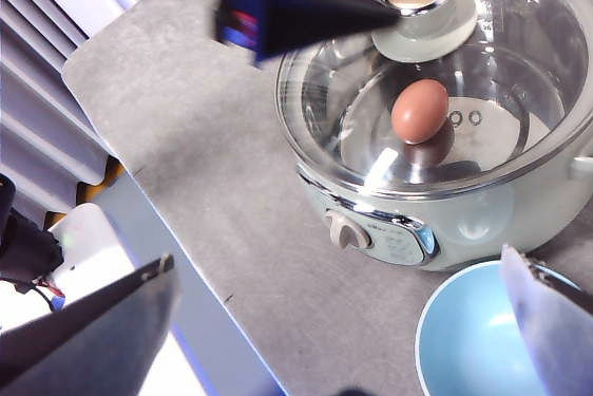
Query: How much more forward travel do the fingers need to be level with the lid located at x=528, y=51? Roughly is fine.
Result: 279 mm
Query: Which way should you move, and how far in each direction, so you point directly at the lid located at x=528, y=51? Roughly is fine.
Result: Right: 147 mm, up: 27 mm
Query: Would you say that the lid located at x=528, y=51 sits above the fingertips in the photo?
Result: Yes
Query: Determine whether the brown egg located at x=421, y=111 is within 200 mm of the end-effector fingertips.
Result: No
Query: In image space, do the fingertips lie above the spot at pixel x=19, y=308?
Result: Yes
